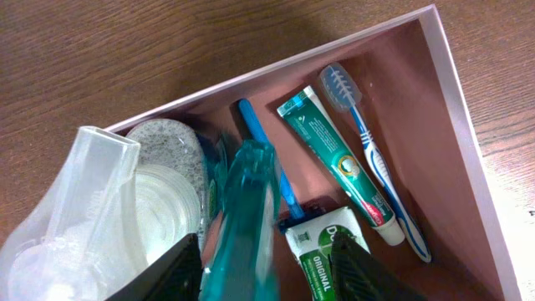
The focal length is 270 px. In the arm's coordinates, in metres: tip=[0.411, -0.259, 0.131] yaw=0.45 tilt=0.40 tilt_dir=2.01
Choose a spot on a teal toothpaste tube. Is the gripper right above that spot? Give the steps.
Teal toothpaste tube: pixel (302, 111)
Where the gripper would land: (266, 179)
Error right in the image ~ 0.028 m
Error up in the image ~ 0.059 m
Image right, in the arm's axes = (cos(yaw), sin(yaw)) = (cos(0.45), sin(0.45)) = (0.900, 0.435)
Image up, in the arm's axes = (-sin(yaw), cos(yaw)) = (-0.435, 0.900)
Move = error right * image right + error up * image up = 0.028 * (0.900, 0.435) + 0.059 * (-0.435, 0.900) = (0.000, 0.065) m
New position = tip + move = (0.411, -0.259) + (0.000, 0.065) = (0.411, -0.194) m
Length of the move = sqrt(0.000**2 + 0.065**2) = 0.065 m
Lined up (within 0.02 m)? 0.065 >= 0.02, so no
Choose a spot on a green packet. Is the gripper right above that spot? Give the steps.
Green packet: pixel (311, 235)
Where the gripper would land: (266, 179)
Error right in the image ~ 0.036 m
Error up in the image ~ -0.040 m
Image right, in the arm's axes = (cos(yaw), sin(yaw)) = (cos(0.45), sin(0.45)) = (0.900, 0.435)
Image up, in the arm's axes = (-sin(yaw), cos(yaw)) = (-0.435, 0.900)
Move = error right * image right + error up * image up = 0.036 * (0.900, 0.435) + (-0.040) * (-0.435, 0.900) = (0.050, -0.020) m
New position = tip + move = (0.411, -0.259) + (0.050, -0.020) = (0.461, -0.279) m
Length of the move = sqrt(0.050**2 + (-0.020)**2) = 0.054 m
Lined up (within 0.02 m)? 0.054 >= 0.02, so no
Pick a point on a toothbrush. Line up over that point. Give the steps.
Toothbrush: pixel (344, 95)
Where the gripper would land: (266, 179)
Error right in the image ~ 0.061 m
Error up in the image ~ 0.071 m
Image right, in the arm's axes = (cos(yaw), sin(yaw)) = (cos(0.45), sin(0.45)) = (0.900, 0.435)
Image up, in the arm's axes = (-sin(yaw), cos(yaw)) = (-0.435, 0.900)
Move = error right * image right + error up * image up = 0.061 * (0.900, 0.435) + 0.071 * (-0.435, 0.900) = (0.024, 0.090) m
New position = tip + move = (0.411, -0.259) + (0.024, 0.090) = (0.435, -0.169) m
Length of the move = sqrt(0.024**2 + 0.090**2) = 0.093 m
Lined up already (within 0.02 m)? 0.093 >= 0.02, so no
